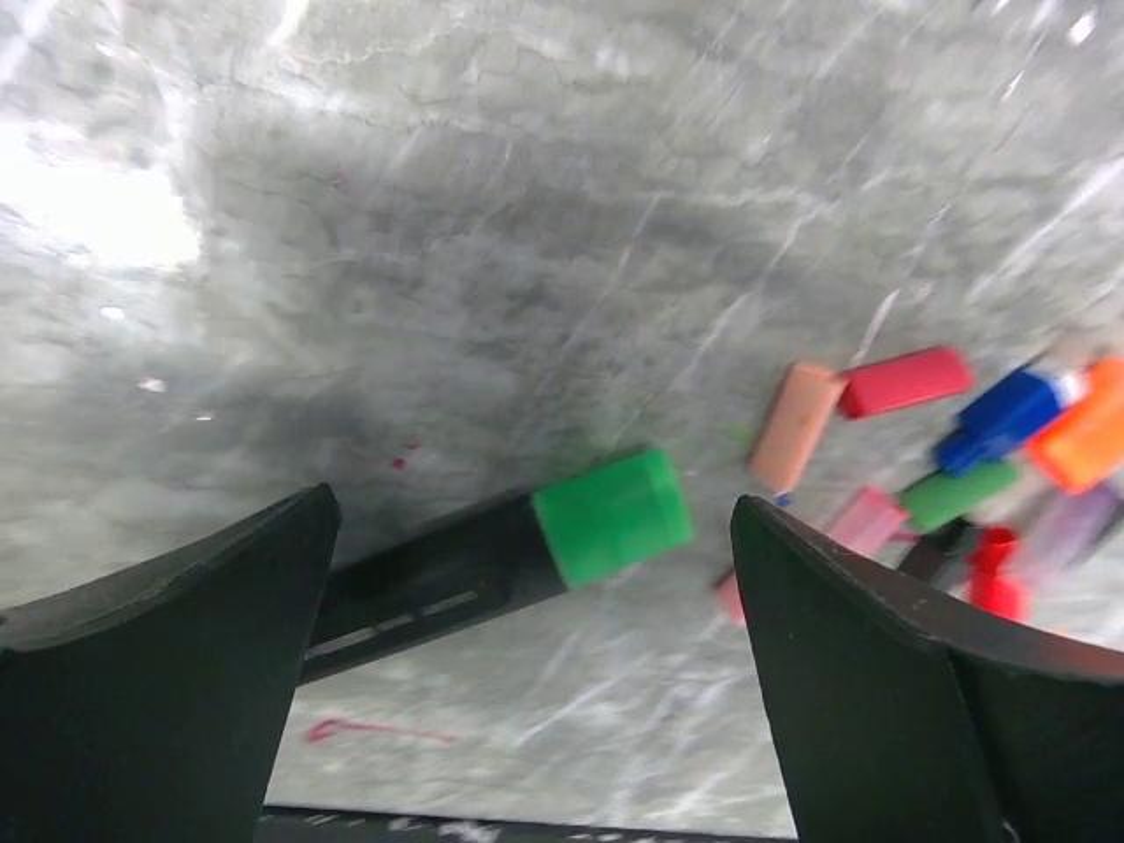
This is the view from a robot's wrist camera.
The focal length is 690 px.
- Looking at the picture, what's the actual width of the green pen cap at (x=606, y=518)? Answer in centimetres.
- I'd put it at 2.3cm.
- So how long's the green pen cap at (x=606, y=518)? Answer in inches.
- around 1.3in
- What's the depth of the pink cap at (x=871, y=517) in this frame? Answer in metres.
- Looks like 0.185m.
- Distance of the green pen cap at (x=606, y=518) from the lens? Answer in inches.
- Around 6.2in.
